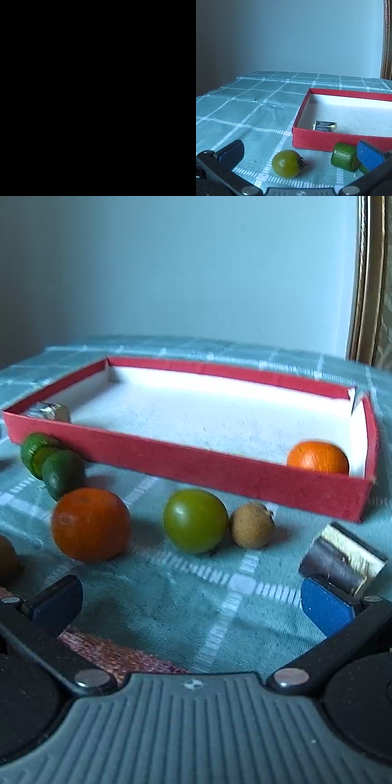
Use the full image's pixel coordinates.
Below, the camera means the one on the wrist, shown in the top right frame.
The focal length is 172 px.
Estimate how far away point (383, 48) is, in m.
0.822
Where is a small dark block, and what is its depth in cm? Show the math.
Pixel: (325, 126)
Edges: (313, 125), (336, 127)
Apparent span = √((336 - 313)² + (127 - 125)²) = 23 px
True span ≈ 3.1 cm
Depth = focal length × true span / apparent span = 172 × 3.1 / 23 = 23.2 cm
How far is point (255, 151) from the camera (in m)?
0.229
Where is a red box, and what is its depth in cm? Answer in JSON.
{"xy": [390, 143], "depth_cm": 20.6}
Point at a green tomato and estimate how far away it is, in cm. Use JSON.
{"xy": [287, 163], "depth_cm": 17.5}
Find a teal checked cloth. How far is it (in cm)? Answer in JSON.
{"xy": [225, 119], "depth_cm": 31.1}
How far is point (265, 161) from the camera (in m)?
0.211
